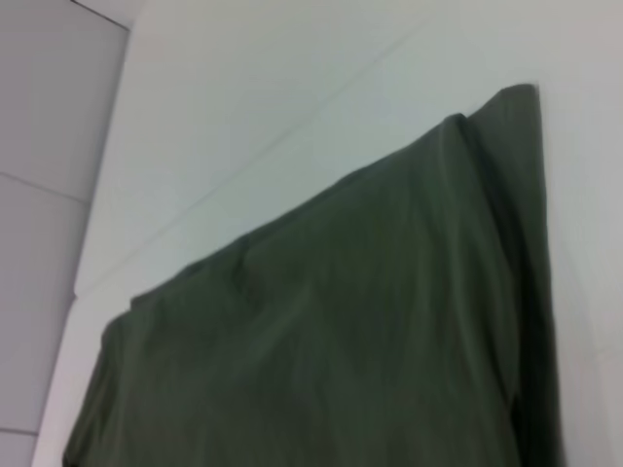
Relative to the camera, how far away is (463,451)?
261mm

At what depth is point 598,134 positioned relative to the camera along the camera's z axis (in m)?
0.276

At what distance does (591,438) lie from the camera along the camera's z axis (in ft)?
0.776

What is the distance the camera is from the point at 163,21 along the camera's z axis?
1035mm

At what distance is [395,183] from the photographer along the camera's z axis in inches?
14.26

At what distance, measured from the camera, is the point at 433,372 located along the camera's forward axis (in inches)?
11.22

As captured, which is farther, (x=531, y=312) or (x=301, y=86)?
(x=301, y=86)

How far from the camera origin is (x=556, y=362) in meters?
0.257

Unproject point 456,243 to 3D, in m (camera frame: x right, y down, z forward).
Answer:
(0.070, 0.004, 0.297)

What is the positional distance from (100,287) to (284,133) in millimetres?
456

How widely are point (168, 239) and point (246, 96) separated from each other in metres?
0.192

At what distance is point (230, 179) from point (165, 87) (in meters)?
0.368

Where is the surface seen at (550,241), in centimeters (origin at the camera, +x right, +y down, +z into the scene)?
(10.9, 0.3, 27.7)

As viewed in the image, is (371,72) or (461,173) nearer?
(461,173)

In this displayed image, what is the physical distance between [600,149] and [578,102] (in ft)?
0.101

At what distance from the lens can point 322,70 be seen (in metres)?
0.516

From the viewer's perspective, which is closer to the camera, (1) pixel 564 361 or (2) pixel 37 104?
(1) pixel 564 361
